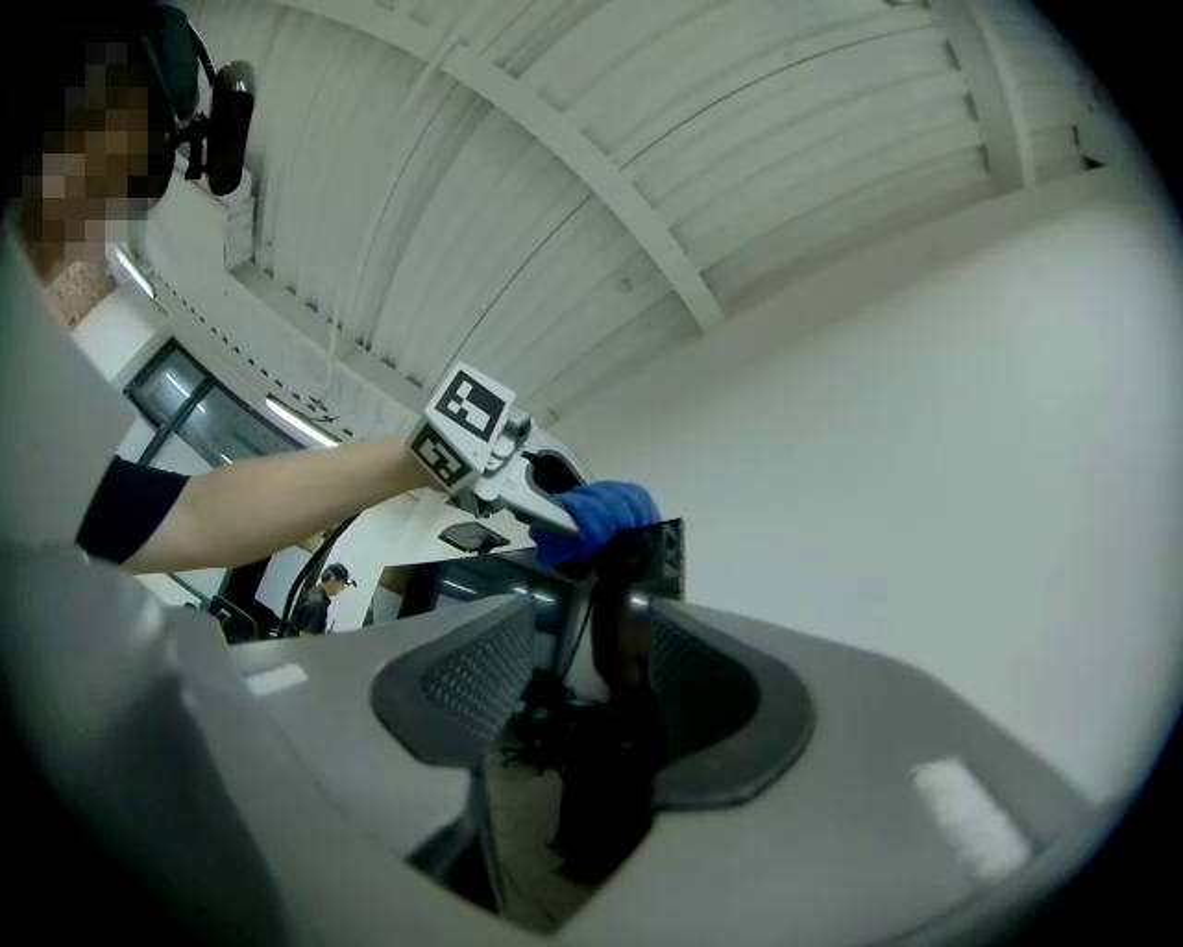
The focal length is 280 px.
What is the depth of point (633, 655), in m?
0.187
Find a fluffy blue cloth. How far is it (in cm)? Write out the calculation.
Location: (605, 507)
Opposite edges: (575, 489), (604, 547)
Size in the image = √((604 − 575)² + (547 − 489)²) = 65 px
Actual size ≈ 6.3 cm
Depth = focal length × actual size ÷ size in the image = 280 × 6.3 ÷ 65 = 27.1 cm
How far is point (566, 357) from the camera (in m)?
1.498
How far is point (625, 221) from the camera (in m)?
0.786
